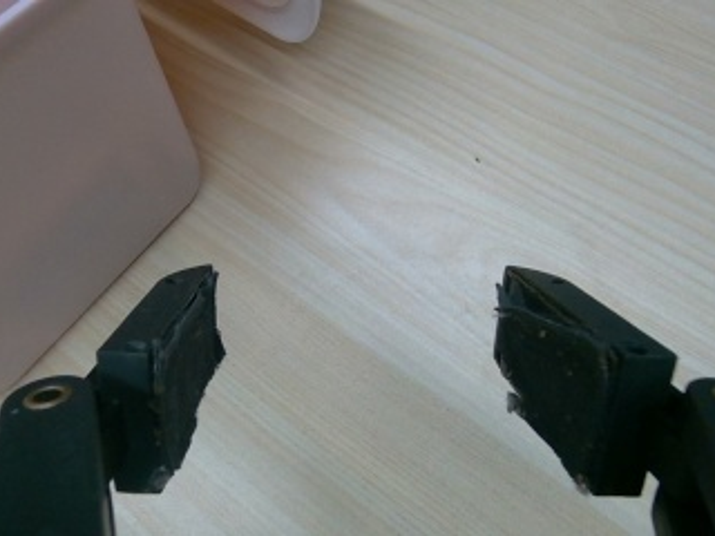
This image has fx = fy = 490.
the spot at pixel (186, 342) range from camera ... 3.1 inches.
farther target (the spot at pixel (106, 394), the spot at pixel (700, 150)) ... The spot at pixel (700, 150).
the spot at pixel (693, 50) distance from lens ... 10.9 inches.
